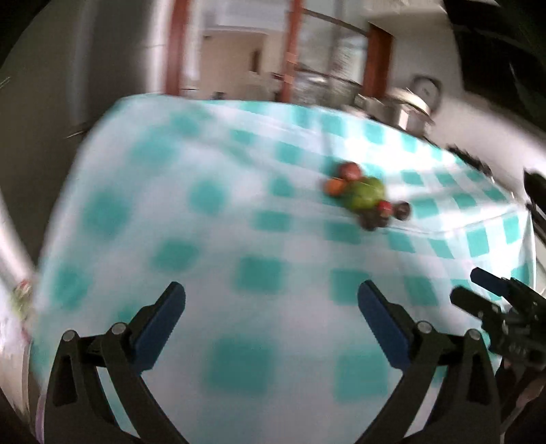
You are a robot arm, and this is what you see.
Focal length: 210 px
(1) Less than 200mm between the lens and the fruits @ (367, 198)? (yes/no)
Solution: no
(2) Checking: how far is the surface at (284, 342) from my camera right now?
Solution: roughly 169mm
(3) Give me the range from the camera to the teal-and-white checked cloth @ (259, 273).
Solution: roughly 236mm
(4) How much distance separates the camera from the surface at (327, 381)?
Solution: roughly 138mm
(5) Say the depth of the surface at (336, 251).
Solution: roughly 282mm
